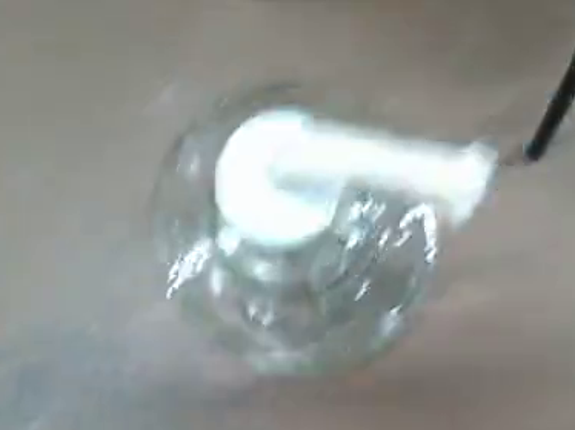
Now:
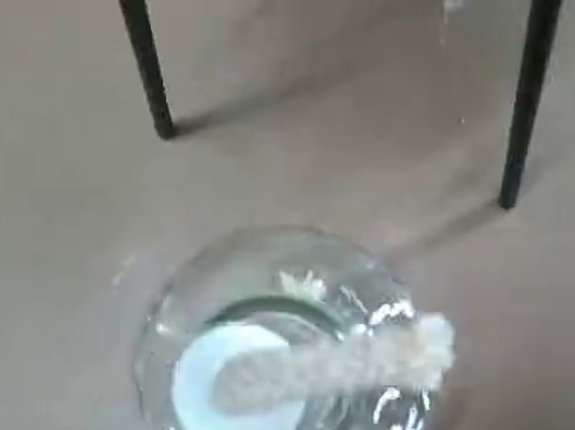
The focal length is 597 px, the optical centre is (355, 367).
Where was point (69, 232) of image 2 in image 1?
[119, 47]
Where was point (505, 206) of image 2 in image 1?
[534, 155]
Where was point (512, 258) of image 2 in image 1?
[526, 205]
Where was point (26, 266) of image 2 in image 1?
[67, 66]
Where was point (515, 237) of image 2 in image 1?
[534, 186]
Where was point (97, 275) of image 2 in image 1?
[135, 98]
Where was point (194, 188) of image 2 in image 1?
[253, 44]
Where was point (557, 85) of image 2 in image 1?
out of view
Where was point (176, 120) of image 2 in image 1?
out of view
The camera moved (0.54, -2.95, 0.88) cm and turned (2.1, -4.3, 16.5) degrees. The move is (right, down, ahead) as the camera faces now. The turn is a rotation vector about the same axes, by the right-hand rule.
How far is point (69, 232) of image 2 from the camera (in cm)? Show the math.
Same point in image 1: (119, 47)
Lens distortion: small
Without the rotation = (119, 47) rotated by (-2.1, 4.3, -16.5) degrees = (99, 153)
Shift in y = 153 − 232 = -79 px
Pixels from centre = 153 − 367 = -214 px
Depth = (focal length × move down − pixels from centre × move ahead) ÷ shift = (597 × (-2.95) − (-214) × 0.88) ÷ (-79) = (-1761.15 − (-188.32)) ÷ (-79) = -1572.83 ÷ (-79) = 19.9 cm
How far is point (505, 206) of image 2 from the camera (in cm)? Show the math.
Same point in image 1: (534, 155)
Lens distortion: small
Without the rotation = (534, 155) rotated by (-2.1, 4.3, -16.5) degrees = (515, 126)
Shift in y = 126 − 206 = -80 px
Pixels from centre = 126 − 367 = -241 px
Depth = (focal length × move down − pixels from centre × move ahead) ÷ shift = (597 × (-2.95) − (-241) × 0.88) ÷ (-80) = (-1761.15 − (-212.08)) ÷ (-80) = -1549.07 ÷ (-80) = 19.4 cm
